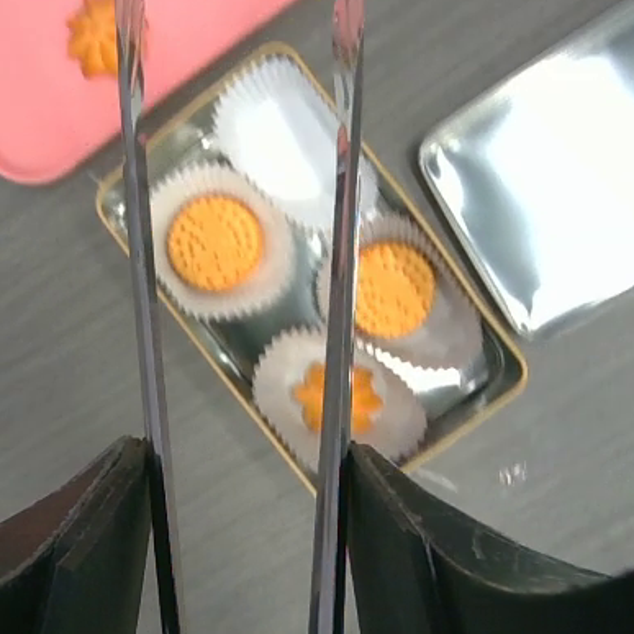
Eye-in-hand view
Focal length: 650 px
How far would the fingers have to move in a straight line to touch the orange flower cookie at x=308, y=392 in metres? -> 0.188
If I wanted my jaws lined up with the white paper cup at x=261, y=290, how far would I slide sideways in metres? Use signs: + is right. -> 0.005
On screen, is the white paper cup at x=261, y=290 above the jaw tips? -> yes
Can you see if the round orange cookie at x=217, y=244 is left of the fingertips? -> yes
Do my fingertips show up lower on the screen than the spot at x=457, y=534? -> no
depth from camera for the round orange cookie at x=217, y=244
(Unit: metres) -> 0.327
